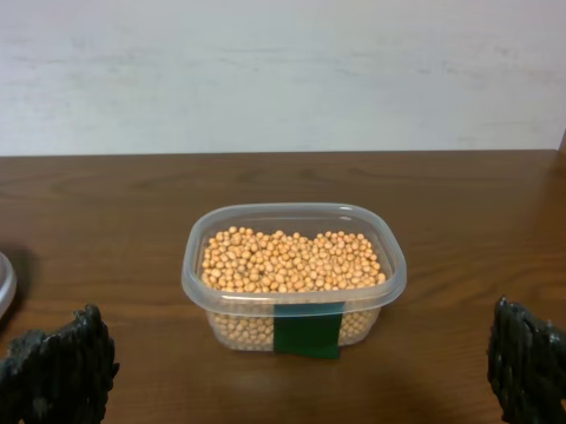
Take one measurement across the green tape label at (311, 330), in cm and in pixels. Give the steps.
Physical span ≈ 4.5 cm
Endpoints: (274, 330), (339, 330)
Apparent span = 339 - 274 = 65 px
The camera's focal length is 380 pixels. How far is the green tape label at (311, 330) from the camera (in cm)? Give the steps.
Depth = focal length × physical span / apparent span = 380 × 4.5 / 65 = 26.3 cm
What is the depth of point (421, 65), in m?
0.564
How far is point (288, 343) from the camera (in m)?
0.277
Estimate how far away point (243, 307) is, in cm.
24.0
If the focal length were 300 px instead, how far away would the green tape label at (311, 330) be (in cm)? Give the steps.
Depth = focal length × physical span / apparent span = 300 × 4.5 / 65 = 20.8 cm
